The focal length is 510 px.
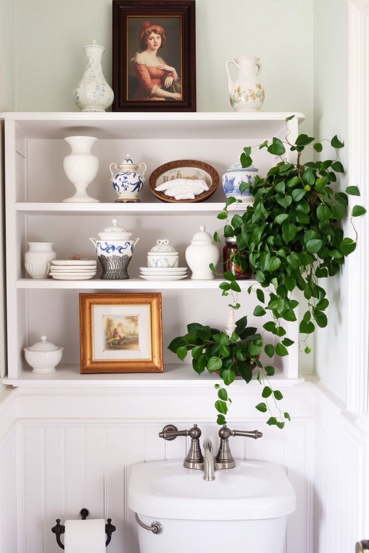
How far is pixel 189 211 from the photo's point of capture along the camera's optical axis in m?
1.78

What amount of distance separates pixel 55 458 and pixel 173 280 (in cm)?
78

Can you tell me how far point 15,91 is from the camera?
1.88 m

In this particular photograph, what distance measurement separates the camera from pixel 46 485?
1.84m

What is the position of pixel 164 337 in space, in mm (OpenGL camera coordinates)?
(-76, -234, -1963)

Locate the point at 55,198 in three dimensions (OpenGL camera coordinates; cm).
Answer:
(-49, 30, -194)

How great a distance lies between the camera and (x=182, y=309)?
1961 mm

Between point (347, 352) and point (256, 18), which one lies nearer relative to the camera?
point (347, 352)

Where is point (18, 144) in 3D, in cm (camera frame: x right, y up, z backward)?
(-59, 47, -181)

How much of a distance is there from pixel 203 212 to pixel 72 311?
2.06 feet

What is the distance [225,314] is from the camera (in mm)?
1968

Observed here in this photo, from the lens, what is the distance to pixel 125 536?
73.2 inches

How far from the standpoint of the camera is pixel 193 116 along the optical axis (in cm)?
168

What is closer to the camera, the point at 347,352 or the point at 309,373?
the point at 347,352

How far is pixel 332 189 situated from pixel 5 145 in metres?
1.07

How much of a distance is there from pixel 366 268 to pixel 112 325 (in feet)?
2.99

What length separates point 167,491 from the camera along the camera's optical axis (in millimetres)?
1700

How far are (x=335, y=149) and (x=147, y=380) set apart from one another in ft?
3.19

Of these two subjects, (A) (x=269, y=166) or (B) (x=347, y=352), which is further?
(A) (x=269, y=166)

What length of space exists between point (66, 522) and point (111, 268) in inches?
34.2

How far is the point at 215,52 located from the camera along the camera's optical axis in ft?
6.28
